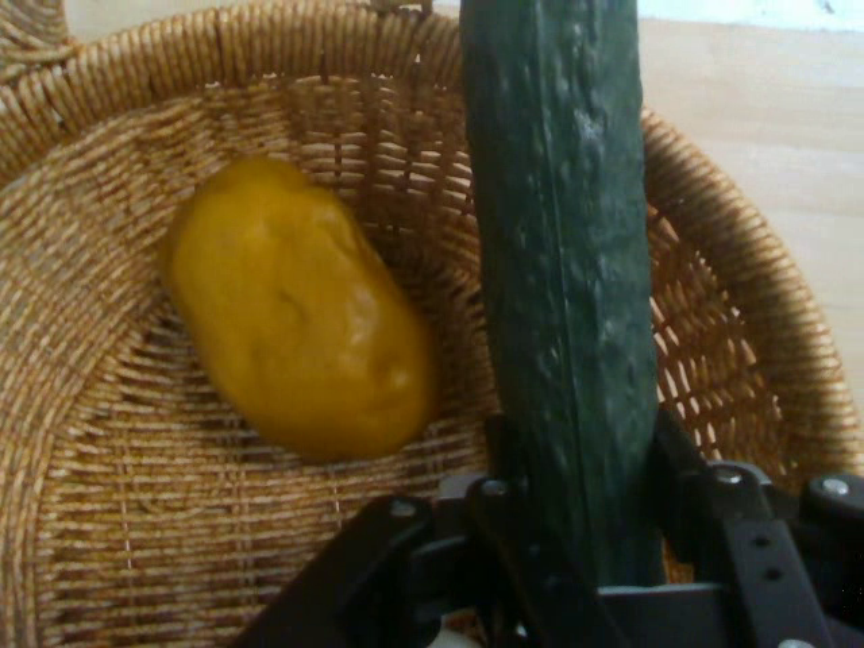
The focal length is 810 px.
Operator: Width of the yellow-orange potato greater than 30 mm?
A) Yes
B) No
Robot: A
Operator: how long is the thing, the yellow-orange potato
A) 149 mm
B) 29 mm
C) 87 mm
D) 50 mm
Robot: C
